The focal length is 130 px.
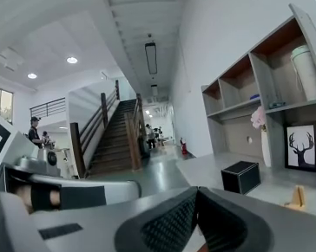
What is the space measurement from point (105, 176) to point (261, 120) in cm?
306.2

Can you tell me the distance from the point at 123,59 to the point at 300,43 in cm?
320.7

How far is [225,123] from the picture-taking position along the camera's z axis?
3.085 ft

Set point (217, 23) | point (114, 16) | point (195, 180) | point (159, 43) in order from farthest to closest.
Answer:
point (159, 43) > point (114, 16) > point (217, 23) > point (195, 180)

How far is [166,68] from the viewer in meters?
3.632

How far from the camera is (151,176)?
2.196 m

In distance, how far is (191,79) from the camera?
184.4 cm

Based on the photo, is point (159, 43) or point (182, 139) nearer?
point (159, 43)

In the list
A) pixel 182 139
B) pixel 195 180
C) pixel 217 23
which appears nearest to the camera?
pixel 195 180

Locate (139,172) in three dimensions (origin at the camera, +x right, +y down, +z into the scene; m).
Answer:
(-0.391, 0.916, 2.591)

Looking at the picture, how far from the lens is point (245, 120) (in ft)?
2.295

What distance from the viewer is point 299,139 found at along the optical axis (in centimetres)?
31.6

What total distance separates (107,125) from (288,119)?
4846 millimetres

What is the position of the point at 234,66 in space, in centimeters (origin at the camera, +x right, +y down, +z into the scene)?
(38.4, -31.6, 56.3)

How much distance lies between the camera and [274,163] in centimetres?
38.5

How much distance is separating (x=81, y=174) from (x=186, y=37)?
3.483 metres

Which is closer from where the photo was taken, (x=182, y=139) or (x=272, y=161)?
(x=272, y=161)

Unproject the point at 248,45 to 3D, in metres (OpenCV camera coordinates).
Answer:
(0.487, -0.476, 0.550)

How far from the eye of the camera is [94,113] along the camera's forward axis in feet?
13.631

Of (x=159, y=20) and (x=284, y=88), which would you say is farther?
(x=159, y=20)

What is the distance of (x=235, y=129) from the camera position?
82.0 cm

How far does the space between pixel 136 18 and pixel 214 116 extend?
2126 millimetres

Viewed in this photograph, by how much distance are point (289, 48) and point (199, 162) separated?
0.860 m
